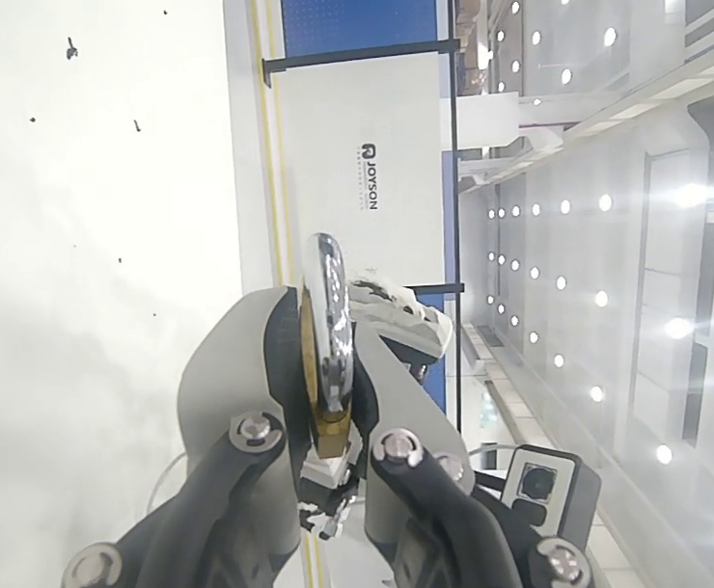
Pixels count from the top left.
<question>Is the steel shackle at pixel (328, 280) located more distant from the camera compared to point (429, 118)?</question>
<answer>nope</answer>
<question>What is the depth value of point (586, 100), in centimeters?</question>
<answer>531.0</answer>
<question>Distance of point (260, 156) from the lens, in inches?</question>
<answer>113.7</answer>
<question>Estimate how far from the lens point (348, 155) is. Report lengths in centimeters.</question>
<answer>292.2</answer>
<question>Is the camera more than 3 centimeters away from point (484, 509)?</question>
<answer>yep</answer>
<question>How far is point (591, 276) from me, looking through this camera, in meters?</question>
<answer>5.783</answer>
